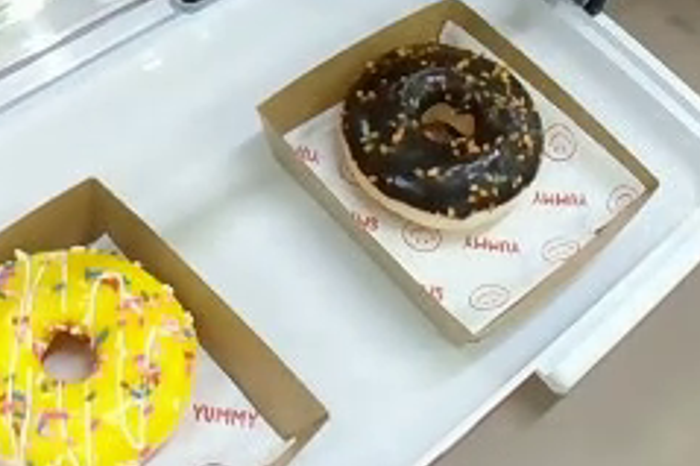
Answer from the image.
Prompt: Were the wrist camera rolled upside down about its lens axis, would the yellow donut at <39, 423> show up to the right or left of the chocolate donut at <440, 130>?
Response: Right

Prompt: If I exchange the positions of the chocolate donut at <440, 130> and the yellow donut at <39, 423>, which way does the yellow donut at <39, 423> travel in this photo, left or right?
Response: Right

